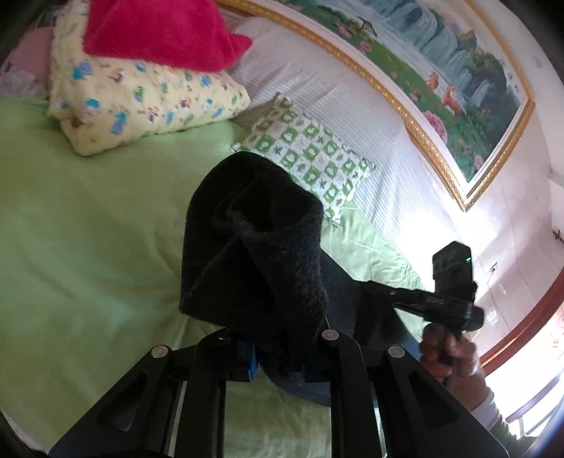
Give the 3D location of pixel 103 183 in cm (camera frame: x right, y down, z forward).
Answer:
(-23.2, -7.1, 21.3)

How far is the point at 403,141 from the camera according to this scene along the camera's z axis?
0.612 m

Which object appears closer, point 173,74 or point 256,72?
point 173,74

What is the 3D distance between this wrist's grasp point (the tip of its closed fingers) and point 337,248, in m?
0.467

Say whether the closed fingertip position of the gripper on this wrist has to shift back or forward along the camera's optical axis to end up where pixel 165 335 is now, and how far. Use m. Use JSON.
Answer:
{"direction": "forward", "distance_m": 0.039}

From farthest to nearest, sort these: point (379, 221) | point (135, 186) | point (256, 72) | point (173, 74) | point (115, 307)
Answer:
point (379, 221), point (256, 72), point (173, 74), point (135, 186), point (115, 307)

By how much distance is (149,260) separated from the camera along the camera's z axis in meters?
0.210

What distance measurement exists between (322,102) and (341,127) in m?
0.100

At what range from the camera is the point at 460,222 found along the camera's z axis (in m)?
0.965

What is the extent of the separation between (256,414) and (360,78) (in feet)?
2.797

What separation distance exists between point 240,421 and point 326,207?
0.560 meters

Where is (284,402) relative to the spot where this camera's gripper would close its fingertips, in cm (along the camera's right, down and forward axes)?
(0.7, 14.4, 5.3)

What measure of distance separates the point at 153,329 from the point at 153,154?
0.291 meters

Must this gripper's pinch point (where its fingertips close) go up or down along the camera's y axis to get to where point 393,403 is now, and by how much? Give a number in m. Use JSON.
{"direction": "down", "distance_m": 0.019}

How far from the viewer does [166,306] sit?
191mm

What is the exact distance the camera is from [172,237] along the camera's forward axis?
0.821 ft

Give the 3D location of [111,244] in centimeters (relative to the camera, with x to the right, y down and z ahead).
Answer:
(-18.0, 0.8, 18.4)

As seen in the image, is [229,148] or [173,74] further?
[229,148]

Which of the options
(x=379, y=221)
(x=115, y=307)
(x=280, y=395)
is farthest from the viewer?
(x=379, y=221)

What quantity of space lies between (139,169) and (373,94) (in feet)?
2.287

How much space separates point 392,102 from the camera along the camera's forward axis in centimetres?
69.0

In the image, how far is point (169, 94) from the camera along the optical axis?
0.304m

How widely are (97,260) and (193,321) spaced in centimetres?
12.1

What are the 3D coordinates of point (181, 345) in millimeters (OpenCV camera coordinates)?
(-91, 103, 173)

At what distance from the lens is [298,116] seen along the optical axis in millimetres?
550

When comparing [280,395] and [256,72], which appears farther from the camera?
[256,72]

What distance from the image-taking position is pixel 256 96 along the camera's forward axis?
0.556m
